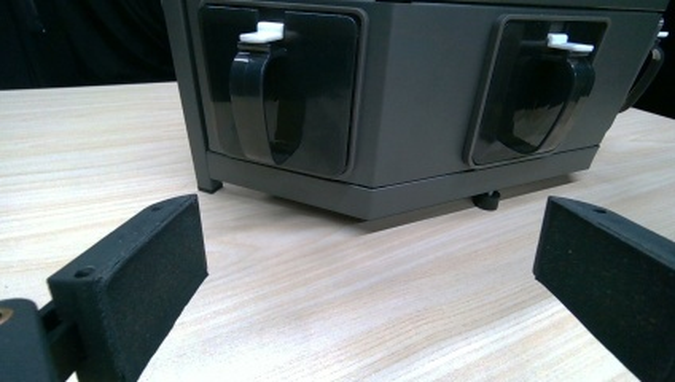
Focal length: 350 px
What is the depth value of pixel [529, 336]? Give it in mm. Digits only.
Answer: 142
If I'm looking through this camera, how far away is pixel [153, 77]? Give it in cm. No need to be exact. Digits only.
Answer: 192
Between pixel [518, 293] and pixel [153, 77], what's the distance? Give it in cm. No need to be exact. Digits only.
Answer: 218
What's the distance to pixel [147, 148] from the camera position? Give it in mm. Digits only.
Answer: 267
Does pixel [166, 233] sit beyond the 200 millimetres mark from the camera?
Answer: Nope
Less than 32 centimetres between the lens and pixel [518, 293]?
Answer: Yep
